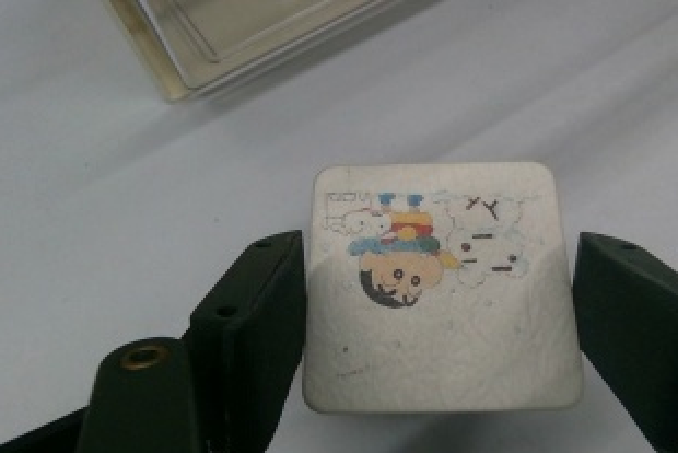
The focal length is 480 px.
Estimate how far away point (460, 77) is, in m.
0.175
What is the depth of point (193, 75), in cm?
17.3
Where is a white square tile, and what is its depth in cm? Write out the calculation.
Position in the image: (442, 333)
Edge pixels: (309, 286), (569, 286)
Size in the image = 569 − 309 = 260 px
Actual size ≈ 5.1 cm
Depth = focal length × actual size / size in the image = 480 × 5.1 / 260 = 9.4 cm
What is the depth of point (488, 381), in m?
0.088
